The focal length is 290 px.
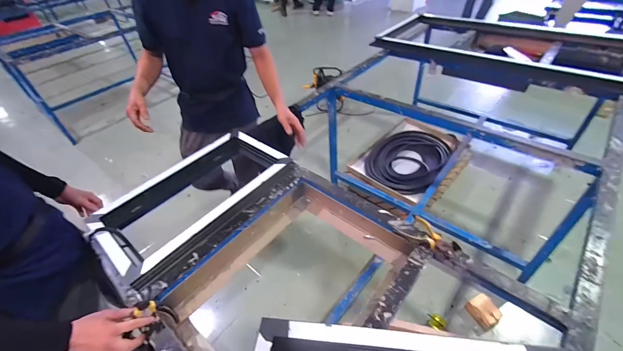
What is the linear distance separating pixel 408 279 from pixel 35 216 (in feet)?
3.149

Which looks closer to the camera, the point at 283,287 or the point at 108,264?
the point at 108,264

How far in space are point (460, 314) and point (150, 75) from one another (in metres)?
1.834

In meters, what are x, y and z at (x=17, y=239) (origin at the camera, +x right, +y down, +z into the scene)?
(-0.705, 0.154, 0.683)

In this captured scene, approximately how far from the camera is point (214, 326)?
59.55 inches

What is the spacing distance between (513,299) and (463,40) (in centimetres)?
205.0

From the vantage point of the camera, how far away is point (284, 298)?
1.509 meters

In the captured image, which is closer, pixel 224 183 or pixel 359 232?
pixel 359 232

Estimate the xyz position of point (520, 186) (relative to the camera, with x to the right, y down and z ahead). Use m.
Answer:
(1.385, 0.072, 1.890)

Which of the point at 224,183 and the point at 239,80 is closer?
the point at 239,80

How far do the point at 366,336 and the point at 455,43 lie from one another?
7.425 ft

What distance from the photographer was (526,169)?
2043mm

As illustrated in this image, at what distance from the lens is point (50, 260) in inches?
32.30

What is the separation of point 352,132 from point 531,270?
5.483 feet

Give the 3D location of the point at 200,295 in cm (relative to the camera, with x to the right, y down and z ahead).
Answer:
(-33.3, 35.9, 85.7)

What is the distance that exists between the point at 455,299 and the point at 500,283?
2.786 ft

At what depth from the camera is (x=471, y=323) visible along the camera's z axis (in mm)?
1365

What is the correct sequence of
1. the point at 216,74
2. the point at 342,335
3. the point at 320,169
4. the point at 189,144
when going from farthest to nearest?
the point at 320,169 > the point at 189,144 > the point at 216,74 > the point at 342,335

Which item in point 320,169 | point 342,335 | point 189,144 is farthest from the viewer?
point 320,169

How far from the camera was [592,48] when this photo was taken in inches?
68.83

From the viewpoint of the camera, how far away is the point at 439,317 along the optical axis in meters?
1.402

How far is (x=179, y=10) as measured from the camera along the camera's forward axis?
3.439 feet

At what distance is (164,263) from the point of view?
0.769 metres
